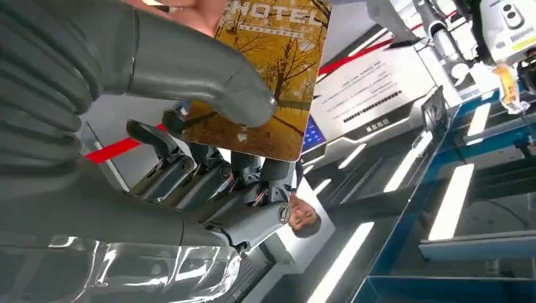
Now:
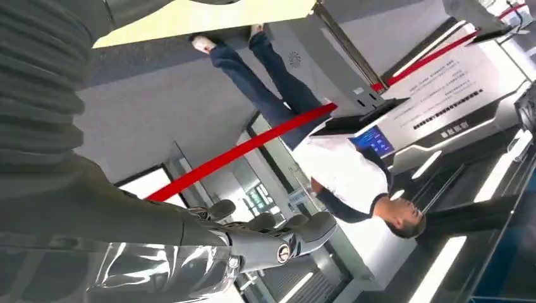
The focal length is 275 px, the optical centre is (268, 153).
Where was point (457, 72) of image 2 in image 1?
[383, 73]
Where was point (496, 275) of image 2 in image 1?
[391, 255]
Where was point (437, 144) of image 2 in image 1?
[362, 138]
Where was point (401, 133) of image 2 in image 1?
[332, 125]
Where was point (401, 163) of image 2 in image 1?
[331, 154]
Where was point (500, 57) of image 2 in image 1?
[418, 63]
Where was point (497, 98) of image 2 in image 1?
[412, 99]
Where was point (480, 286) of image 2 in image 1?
[377, 266]
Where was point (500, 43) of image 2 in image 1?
[417, 51]
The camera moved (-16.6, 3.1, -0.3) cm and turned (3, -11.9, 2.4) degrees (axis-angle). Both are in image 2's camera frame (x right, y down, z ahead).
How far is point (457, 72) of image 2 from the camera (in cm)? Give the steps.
Same point in image 1: (383, 73)
Lens distortion: small
Corrected for the turn = (383, 73) rotated by (-3, 11.9, -2.4) degrees = (451, 74)
Disparity in x = 451 - 457 = -6 px, too small to triangulate
Depth by eye: about 553.9 cm
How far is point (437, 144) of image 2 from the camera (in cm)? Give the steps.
Same point in image 1: (362, 138)
Lens distortion: small
Corrected for the turn = (362, 138) rotated by (-3, 11.9, -2.4) degrees = (431, 146)
Disparity in x = 431 - 437 = -6 px, too small to triangulate
Depth by eye: about 565.8 cm
